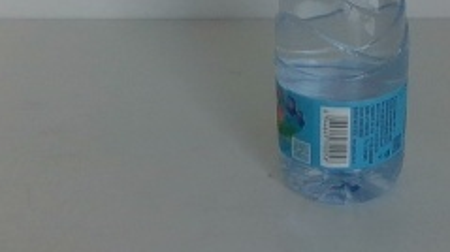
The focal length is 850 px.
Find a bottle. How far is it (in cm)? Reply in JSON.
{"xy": [339, 21], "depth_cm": 36.6}
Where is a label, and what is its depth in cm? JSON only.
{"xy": [339, 136], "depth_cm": 38.7}
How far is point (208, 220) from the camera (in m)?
0.41
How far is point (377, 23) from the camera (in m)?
0.37
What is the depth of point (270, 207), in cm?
42.2
